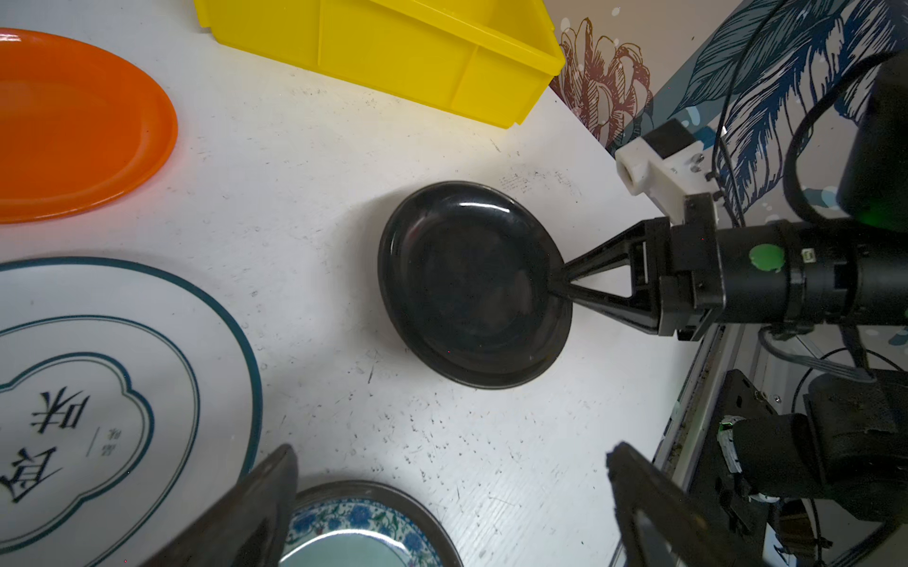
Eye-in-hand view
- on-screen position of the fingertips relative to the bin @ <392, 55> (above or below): below
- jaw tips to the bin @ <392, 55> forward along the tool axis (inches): 12.8
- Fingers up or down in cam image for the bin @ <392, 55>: up
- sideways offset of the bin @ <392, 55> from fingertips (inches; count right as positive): -2.4
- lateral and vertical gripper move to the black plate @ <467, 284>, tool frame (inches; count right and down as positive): +0.5, +1.4
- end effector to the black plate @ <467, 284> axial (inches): 6.7
